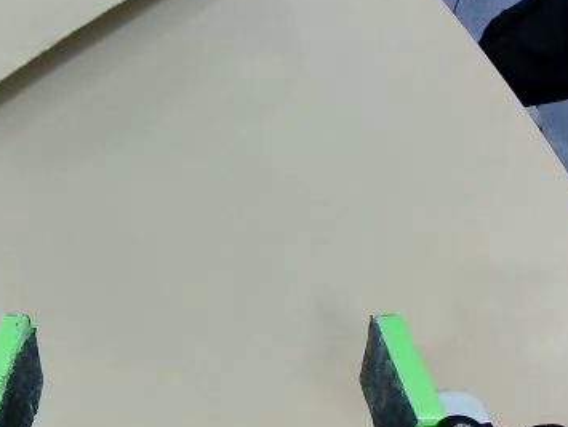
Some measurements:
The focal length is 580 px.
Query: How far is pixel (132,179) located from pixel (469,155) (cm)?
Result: 26.6 centimetres
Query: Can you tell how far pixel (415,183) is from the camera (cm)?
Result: 43.9 centimetres
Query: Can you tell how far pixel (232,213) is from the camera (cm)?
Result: 41.1 centimetres
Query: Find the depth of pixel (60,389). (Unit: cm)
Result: 36.9 centimetres
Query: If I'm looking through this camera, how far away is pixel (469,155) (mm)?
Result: 452 millimetres
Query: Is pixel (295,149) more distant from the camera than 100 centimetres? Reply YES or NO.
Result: NO
